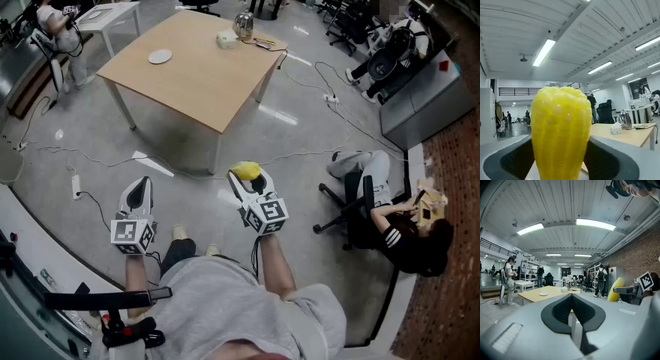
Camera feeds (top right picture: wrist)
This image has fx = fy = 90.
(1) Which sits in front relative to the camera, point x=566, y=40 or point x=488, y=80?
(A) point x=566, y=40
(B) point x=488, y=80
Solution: (A)
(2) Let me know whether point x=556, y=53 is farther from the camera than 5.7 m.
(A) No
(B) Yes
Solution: (A)
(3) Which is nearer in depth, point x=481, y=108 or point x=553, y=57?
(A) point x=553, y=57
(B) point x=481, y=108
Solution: (B)
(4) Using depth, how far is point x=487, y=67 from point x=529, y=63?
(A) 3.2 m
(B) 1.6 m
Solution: (B)
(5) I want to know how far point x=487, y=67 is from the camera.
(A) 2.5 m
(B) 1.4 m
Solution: (A)
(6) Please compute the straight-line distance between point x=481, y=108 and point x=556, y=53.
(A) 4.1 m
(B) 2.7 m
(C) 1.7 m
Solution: (B)
